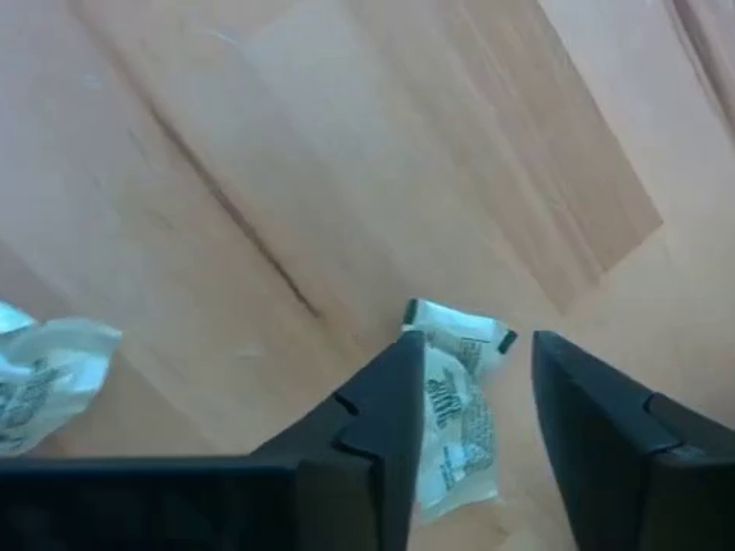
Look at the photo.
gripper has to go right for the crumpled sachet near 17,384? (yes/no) No.
